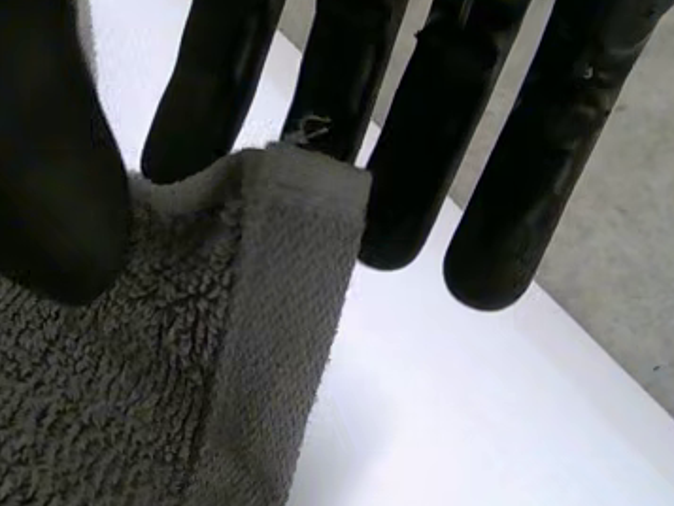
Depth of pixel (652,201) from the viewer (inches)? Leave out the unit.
23.3
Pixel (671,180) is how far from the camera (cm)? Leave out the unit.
58.5
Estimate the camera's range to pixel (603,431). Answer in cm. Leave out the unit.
51.0
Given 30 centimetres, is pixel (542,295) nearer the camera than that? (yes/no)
no
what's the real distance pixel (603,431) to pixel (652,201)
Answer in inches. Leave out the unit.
7.4
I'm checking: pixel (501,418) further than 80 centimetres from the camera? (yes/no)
no
